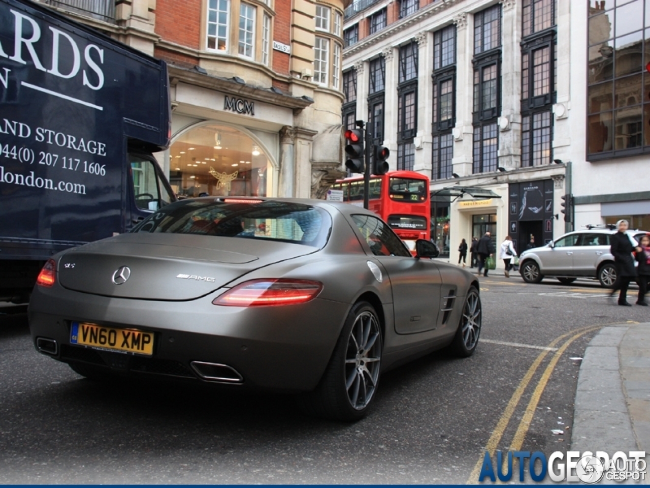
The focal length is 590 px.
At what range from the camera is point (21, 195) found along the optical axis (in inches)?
227

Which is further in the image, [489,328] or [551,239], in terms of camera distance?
[551,239]

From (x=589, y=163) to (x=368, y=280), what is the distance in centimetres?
3066

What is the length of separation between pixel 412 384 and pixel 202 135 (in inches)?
576

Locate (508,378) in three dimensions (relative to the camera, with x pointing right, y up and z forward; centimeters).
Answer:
(155, -114, 499)

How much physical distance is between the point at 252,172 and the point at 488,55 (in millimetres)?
23693

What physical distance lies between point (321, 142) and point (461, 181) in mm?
19739

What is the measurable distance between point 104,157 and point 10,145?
1227 mm

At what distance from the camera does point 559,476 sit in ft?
9.45

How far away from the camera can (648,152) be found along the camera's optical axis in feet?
91.5

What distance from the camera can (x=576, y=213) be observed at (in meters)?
31.3

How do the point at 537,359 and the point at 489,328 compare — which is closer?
the point at 537,359

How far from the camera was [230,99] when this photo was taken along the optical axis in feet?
58.4

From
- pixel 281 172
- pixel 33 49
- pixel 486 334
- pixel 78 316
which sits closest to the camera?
pixel 78 316

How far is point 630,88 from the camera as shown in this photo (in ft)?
93.0

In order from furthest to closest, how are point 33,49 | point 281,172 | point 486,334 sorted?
point 281,172 > point 486,334 > point 33,49

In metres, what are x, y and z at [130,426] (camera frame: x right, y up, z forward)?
(-1.07, -1.00, 3.26)

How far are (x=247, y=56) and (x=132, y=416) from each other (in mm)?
16572

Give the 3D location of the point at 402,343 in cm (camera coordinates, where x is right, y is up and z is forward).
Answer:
(56, -72, 424)

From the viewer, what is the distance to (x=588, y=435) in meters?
3.36

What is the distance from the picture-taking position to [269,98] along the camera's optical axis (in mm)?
18812

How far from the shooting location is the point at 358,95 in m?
49.7
